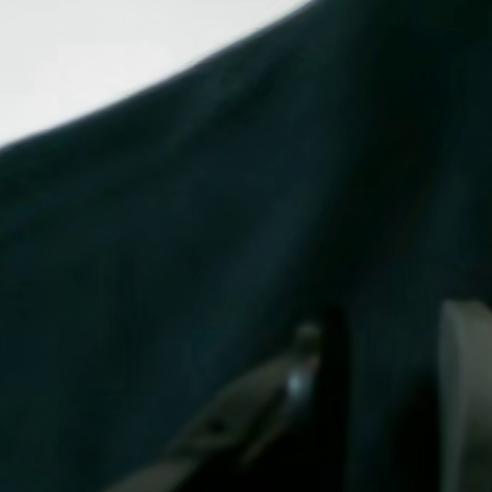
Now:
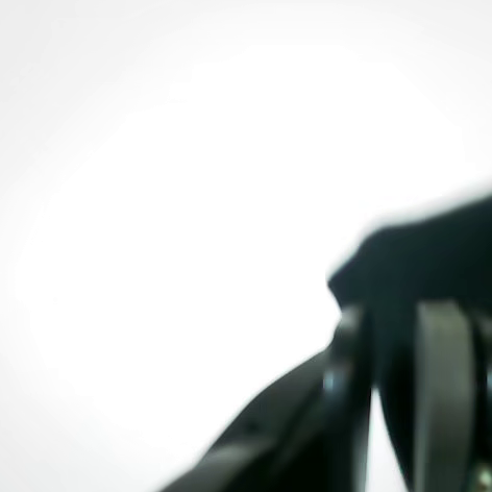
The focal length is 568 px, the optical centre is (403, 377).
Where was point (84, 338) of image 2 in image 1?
out of view
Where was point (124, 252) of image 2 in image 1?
out of view
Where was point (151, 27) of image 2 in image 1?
out of view
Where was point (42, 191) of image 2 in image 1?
out of view
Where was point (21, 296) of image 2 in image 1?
out of view
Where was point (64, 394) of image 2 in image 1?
out of view
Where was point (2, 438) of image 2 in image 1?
out of view
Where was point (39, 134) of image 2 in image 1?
out of view
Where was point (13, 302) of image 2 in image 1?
out of view
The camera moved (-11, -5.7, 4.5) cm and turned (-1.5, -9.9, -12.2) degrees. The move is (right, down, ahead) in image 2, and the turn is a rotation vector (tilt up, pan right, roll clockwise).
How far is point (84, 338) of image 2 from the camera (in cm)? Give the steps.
Match in image 1: out of view, so can't triangulate
Estimated depth ≈ 16.3 cm
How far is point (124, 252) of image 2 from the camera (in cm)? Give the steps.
Match in image 1: out of view, so can't triangulate
Estimated depth ≈ 16.5 cm
